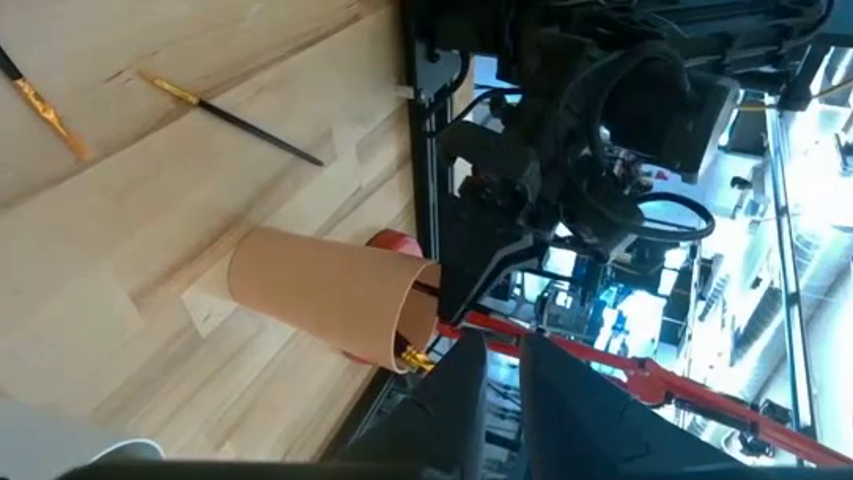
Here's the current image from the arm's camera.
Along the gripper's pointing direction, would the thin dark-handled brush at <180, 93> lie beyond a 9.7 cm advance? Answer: yes
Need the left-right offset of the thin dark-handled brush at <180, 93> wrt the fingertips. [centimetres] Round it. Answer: 16 cm left
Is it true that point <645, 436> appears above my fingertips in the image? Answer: no
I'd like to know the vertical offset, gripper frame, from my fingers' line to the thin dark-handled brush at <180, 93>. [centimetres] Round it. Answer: 6 cm up
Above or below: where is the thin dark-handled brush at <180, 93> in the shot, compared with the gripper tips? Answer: above
